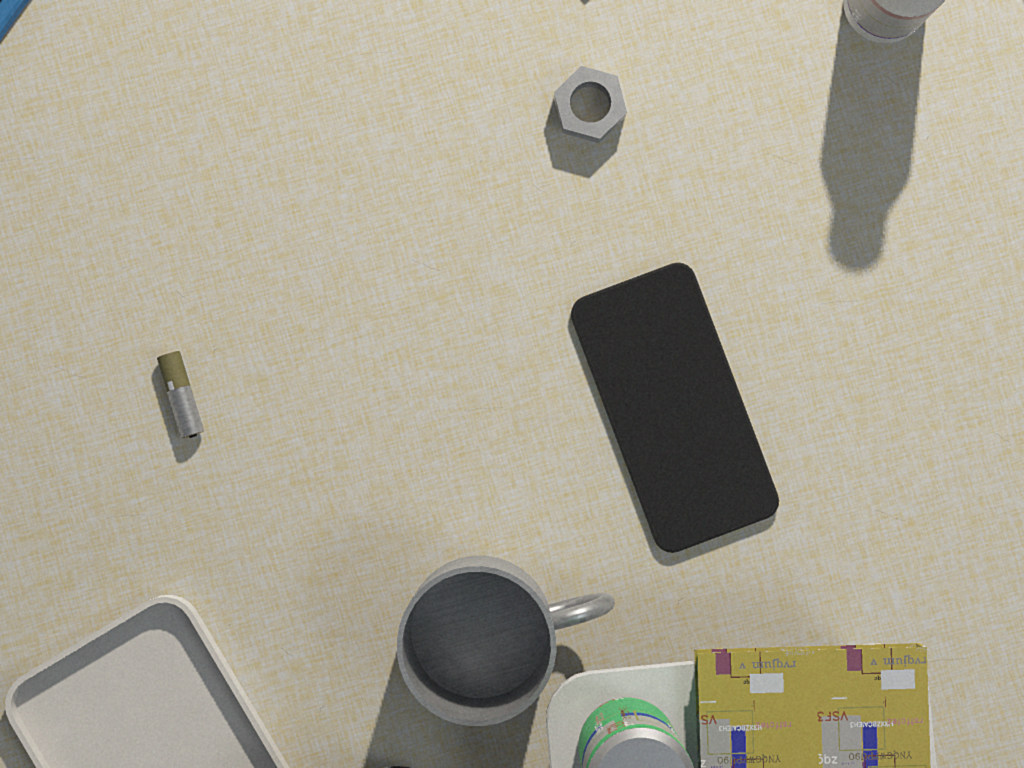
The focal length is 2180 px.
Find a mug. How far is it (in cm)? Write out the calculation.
Location: (484, 639)
Opposite edges: (424, 706), (532, 578)
Size in pixels = √((532 - 424)² + (706 - 578)²) = 167 px
Physical size ≈ 9.2 cm
Distance from the camera = focal length × physical size / size in pixels = 2180 × 9.2 / 167 = 120.1 cm
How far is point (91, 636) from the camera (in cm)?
127.4
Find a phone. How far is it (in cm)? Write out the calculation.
Location: (674, 407)
Opposite edges: (627, 280), (722, 534)
Size in pixels = √((722 - 627)² + (534 - 280)²) = 271 px
Physical size ≈ 16.0 cm
Distance from the camera = focal length × physical size / size in pixels = 2180 × 16.0 / 271 = 128.7 cm
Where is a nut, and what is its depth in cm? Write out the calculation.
Location: (594, 81)
Opposite edges: (554, 94), (625, 114)
Size in pixels = √((625 - 554)² + (114 - 94)²) = 74 px
Physical size ≈ 4.3 cm
Distance from the camera = focal length × physical size / size in pixels = 2180 × 4.3 / 74 = 126.7 cm
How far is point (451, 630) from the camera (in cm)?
128.6
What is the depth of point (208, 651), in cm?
128.7
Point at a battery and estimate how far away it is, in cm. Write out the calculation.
Location: (180, 394)
Opposite edges: (167, 353), (193, 436)
Size in pixels = √((193 - 167)² + (436 - 353)²) = 87 px
Physical size ≈ 5.1 cm
Distance from the camera = focal length × physical size / size in pixels = 2180 × 5.1 / 87 = 127.8 cm
